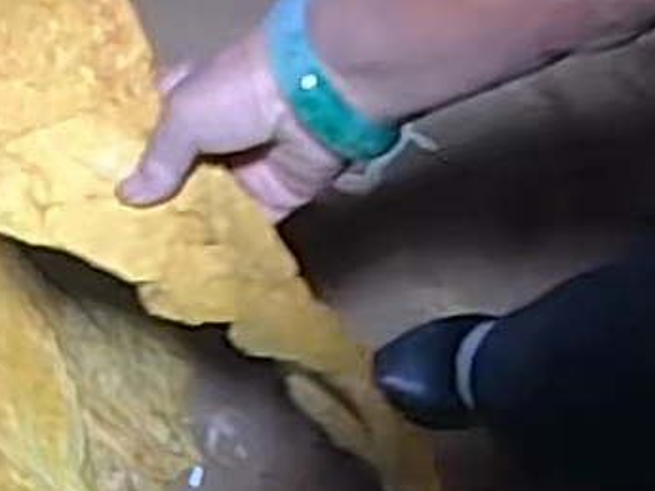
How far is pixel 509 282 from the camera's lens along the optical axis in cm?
110.5

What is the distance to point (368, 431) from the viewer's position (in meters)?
0.63

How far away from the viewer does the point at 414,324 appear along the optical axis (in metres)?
1.09

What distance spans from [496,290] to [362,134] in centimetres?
58.8

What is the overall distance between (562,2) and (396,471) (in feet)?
0.90

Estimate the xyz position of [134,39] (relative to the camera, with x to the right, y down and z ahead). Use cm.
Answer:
(-8.7, -9.3, 59.0)

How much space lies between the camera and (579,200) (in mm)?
1162

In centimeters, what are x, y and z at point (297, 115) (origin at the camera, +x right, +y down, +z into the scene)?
(-1.2, -5.2, 52.8)

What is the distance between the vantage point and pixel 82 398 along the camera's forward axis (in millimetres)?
1023

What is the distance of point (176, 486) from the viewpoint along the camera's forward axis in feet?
3.36

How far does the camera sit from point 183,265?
0.59 m

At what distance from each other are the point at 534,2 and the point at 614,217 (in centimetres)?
71.5

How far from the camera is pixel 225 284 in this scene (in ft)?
1.96

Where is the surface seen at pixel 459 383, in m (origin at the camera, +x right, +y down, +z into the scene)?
(0.102, 0.108, 1.057)

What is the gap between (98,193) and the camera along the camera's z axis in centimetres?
59.2
